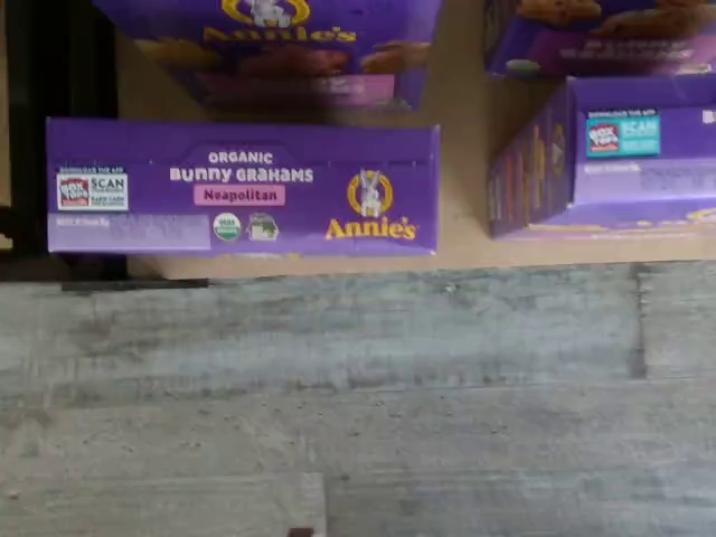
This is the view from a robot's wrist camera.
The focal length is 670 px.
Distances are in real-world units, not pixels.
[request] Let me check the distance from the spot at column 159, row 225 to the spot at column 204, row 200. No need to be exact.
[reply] 18 mm
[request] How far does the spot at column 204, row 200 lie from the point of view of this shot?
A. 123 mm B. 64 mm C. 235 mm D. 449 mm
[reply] C. 235 mm
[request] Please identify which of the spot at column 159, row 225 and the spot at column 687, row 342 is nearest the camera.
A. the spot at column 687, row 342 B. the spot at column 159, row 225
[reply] B. the spot at column 159, row 225
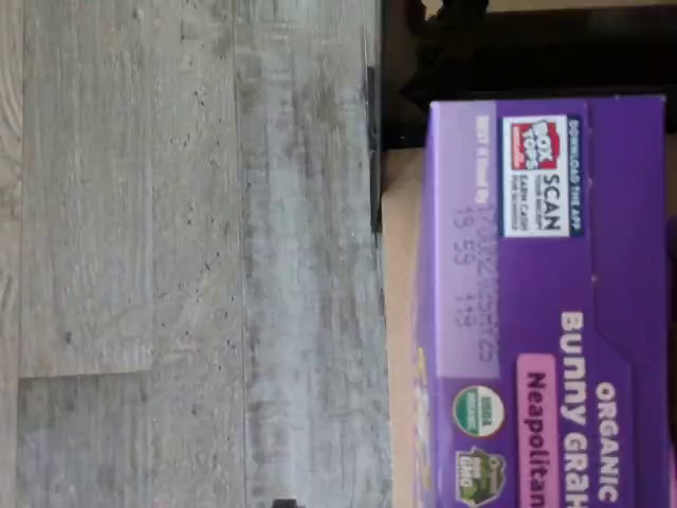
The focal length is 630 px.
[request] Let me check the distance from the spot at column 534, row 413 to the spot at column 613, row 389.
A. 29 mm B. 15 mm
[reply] B. 15 mm
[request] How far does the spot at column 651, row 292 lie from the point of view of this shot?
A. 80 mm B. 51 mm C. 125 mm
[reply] C. 125 mm
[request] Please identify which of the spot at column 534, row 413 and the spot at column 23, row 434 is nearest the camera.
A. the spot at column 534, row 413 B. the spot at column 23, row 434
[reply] A. the spot at column 534, row 413
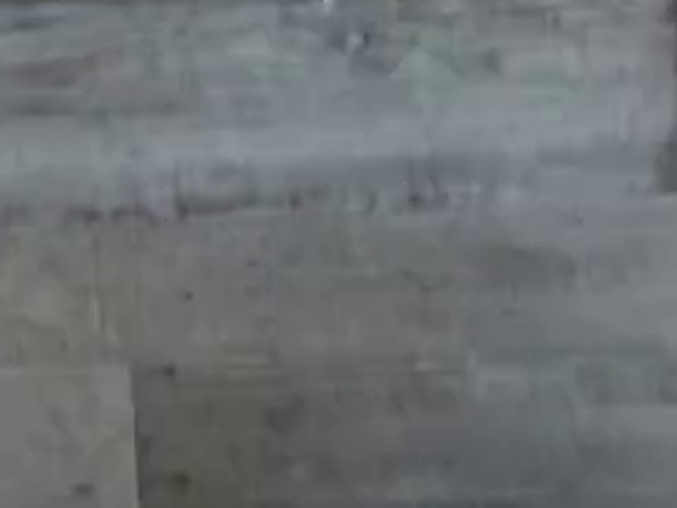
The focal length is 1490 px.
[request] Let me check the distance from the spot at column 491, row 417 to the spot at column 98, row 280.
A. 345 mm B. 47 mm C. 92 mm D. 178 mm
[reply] D. 178 mm
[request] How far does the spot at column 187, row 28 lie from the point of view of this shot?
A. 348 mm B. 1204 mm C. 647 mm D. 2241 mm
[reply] C. 647 mm
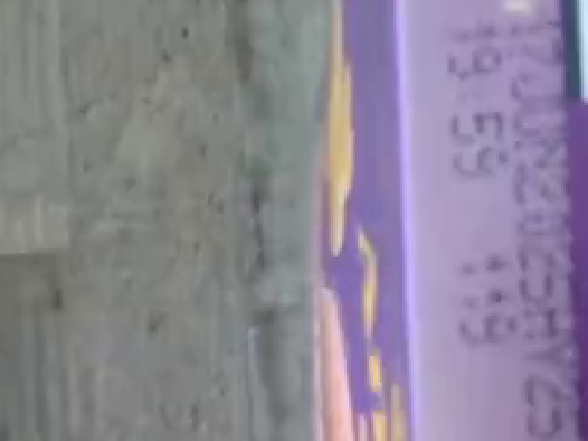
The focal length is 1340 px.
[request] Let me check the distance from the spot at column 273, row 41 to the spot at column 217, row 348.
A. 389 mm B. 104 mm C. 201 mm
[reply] B. 104 mm
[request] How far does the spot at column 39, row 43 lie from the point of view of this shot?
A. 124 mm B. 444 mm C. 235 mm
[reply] B. 444 mm
